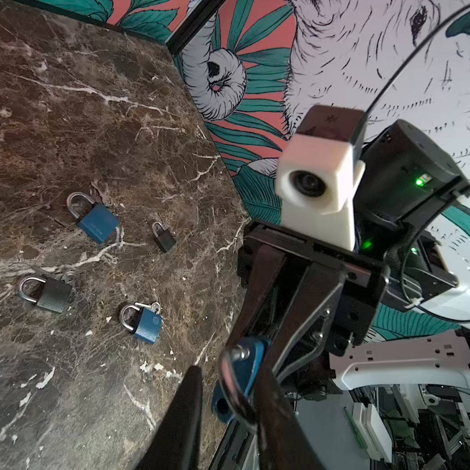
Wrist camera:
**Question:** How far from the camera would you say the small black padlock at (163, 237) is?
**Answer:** 45.3cm

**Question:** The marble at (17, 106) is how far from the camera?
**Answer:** 34.8cm

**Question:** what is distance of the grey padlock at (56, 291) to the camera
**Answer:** 30.3cm

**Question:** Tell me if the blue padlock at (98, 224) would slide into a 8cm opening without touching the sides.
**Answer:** yes

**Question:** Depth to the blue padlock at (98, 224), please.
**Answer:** 36.4cm

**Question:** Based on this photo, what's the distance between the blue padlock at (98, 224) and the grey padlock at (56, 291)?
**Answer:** 9.6cm

